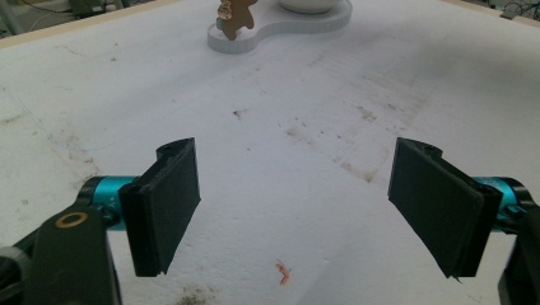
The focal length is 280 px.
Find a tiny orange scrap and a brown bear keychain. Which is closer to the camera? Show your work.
Tiny orange scrap: at (285, 272), depth ≈ 14.8 cm
Brown bear keychain: at (234, 18), depth ≈ 28.3 cm
Depths: 14.8 < 28.3
Closer: tiny orange scrap
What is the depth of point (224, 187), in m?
0.184
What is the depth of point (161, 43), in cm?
31.5
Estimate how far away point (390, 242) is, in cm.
16.5
